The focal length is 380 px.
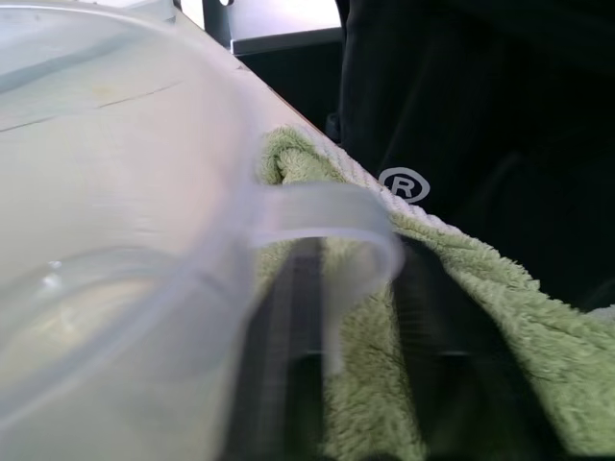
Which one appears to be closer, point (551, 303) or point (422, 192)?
point (551, 303)

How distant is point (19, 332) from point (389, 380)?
0.491 ft

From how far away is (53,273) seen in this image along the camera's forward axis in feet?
0.53

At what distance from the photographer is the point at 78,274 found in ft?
0.54

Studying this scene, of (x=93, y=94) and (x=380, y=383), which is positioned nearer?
(x=380, y=383)

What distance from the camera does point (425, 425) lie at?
0.223 ft

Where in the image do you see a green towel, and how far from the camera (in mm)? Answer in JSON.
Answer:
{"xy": [548, 345], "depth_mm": 75}

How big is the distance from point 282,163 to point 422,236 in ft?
0.20

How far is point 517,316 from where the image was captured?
0.08 meters

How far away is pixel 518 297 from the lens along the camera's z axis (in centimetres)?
8.4

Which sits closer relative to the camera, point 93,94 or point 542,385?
point 542,385

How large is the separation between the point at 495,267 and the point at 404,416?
50 mm

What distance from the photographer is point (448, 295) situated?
0.07m

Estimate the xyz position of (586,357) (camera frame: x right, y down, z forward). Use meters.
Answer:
(0.055, 0.025, 0.073)

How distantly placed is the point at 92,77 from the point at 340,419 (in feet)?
0.95

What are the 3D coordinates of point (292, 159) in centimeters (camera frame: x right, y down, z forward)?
(-0.5, -2.8, 15.0)

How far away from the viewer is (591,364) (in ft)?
0.24

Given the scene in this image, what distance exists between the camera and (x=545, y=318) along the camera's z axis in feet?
0.26
